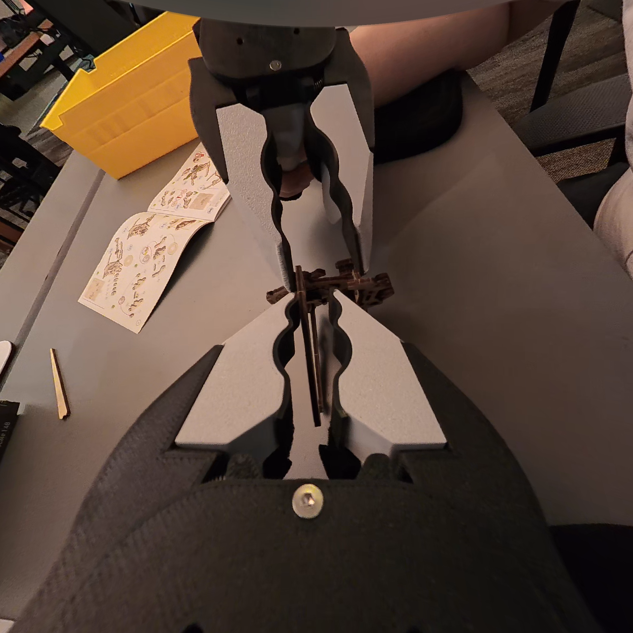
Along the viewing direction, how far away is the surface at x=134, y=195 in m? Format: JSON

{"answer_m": 0.416}

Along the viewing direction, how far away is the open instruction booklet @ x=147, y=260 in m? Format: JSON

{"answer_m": 0.308}

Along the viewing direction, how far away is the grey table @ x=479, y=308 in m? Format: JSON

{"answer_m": 0.174}

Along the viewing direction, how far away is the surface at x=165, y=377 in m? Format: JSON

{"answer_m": 0.235}

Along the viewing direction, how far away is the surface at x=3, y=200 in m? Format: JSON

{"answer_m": 1.735}

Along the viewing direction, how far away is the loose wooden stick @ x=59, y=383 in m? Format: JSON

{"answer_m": 0.272}

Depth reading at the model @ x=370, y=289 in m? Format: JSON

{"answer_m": 0.146}

